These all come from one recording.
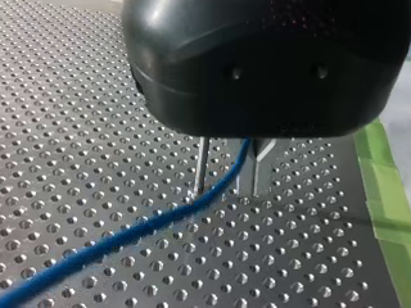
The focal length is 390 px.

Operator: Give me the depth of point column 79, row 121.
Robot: 40.4 cm.
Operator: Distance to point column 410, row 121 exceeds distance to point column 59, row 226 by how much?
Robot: 20.5 cm.
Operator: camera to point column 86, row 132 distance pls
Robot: 39.1 cm.
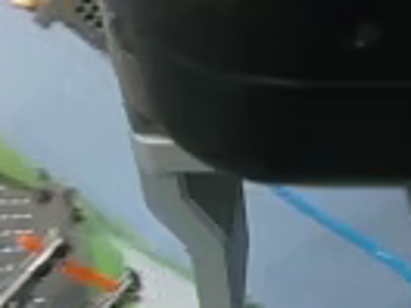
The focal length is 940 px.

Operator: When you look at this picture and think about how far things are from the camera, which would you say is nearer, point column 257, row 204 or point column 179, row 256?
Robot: Point column 179, row 256.
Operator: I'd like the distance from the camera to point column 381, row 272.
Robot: 107.1 cm.
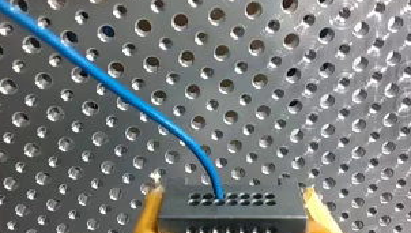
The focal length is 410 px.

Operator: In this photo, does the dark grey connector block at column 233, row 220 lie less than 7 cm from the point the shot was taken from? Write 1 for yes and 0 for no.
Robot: 0
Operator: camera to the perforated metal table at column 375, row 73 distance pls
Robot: 25.1 cm.
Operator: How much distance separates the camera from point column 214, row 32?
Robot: 23.1 cm.
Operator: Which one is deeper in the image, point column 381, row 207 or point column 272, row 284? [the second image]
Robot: Point column 381, row 207.
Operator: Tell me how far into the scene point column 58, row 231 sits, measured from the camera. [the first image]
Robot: 28.9 cm.
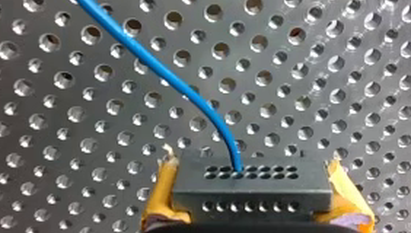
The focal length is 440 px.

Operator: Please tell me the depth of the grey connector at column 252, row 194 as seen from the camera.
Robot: 11.2 cm.
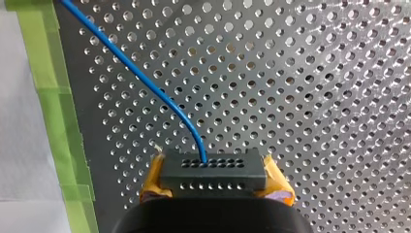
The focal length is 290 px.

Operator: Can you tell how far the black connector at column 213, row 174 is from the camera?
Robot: 11.4 cm.
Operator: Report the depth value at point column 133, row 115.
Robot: 33.6 cm.
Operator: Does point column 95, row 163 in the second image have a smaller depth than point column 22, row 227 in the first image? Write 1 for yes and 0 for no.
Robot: 0
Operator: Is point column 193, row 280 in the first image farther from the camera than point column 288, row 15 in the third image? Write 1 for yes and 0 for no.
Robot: 1
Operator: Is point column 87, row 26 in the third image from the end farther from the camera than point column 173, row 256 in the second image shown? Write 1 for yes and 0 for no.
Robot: 0
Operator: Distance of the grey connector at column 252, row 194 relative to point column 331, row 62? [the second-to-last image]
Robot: 14.8 cm.
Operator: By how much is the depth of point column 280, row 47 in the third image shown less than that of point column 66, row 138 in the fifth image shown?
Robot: 11.6 cm.
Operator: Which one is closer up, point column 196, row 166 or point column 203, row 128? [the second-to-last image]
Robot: Point column 196, row 166.
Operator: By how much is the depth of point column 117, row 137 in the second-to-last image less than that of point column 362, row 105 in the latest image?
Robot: 7.1 cm.
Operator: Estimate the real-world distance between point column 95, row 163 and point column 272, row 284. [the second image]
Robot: 20.7 cm.
